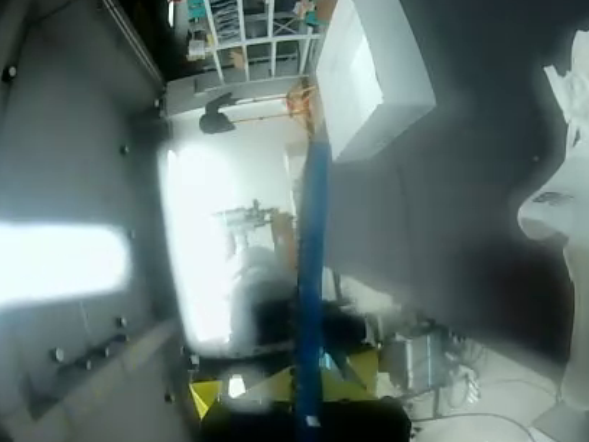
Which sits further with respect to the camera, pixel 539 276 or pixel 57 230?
pixel 57 230

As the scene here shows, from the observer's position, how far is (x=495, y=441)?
1147mm

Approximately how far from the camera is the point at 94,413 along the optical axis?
216.4 centimetres

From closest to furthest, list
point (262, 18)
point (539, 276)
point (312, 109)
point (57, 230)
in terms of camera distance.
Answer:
point (539, 276) → point (57, 230) → point (262, 18) → point (312, 109)

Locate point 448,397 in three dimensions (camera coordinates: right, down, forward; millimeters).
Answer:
(1120, 1263, 1739)

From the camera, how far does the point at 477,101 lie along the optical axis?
13.29 inches

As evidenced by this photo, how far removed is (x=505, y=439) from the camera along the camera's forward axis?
1.058m

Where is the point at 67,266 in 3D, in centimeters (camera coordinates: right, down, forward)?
(-252.5, 40.7, 266.4)

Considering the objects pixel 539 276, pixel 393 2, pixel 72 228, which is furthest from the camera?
pixel 72 228

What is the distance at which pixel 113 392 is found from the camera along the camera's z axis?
8.581 feet

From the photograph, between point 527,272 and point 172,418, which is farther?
point 172,418

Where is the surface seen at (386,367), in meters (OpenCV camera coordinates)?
(0.639, 1.015, 1.888)

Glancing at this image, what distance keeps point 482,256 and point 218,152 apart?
15.775ft

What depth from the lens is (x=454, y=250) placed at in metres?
0.463

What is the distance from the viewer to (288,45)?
4.428 m

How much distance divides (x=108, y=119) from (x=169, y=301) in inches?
114.20

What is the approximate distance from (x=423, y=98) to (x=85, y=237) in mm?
3806

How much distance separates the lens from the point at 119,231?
3.839 m

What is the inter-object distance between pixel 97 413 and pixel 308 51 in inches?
218.08

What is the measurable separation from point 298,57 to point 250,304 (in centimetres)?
524.4

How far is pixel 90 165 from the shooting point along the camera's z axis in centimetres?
318.2

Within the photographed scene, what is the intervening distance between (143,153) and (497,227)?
17.279 feet

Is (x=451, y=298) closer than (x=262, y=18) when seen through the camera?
Yes
